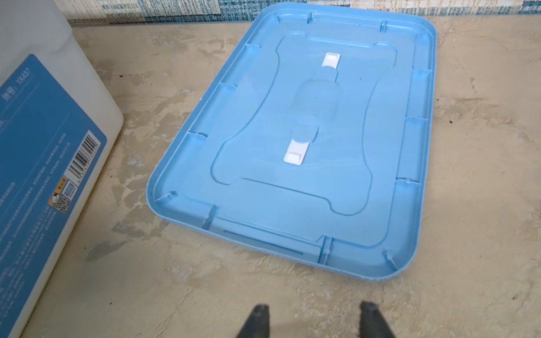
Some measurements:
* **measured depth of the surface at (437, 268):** 22 centimeters.
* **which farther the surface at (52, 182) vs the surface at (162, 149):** The surface at (162, 149).
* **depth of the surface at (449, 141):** 27 centimeters.
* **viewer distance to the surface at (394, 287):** 22 centimeters.
